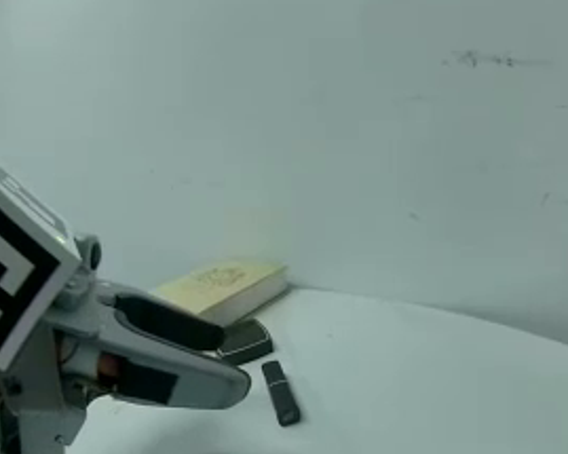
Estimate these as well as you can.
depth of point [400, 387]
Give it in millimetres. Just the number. 263
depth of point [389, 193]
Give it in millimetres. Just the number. 414
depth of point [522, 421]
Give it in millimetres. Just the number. 192
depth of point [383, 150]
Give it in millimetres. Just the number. 408
